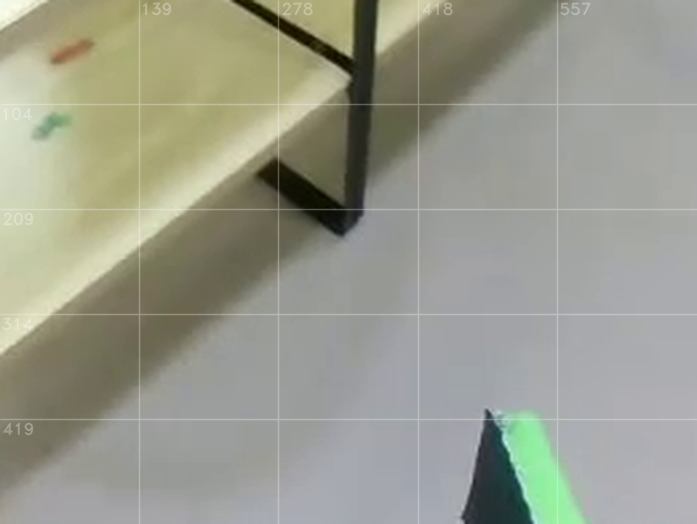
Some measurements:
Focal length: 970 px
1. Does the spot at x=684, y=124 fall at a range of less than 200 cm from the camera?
Yes.
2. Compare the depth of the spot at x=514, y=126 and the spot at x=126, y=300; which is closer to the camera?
spot at x=126, y=300
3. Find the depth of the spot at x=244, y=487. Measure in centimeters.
59.6
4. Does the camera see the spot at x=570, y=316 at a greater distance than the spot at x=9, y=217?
Yes.
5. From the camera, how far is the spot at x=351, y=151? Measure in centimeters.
66.9
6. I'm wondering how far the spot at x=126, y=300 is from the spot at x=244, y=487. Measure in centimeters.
16.4
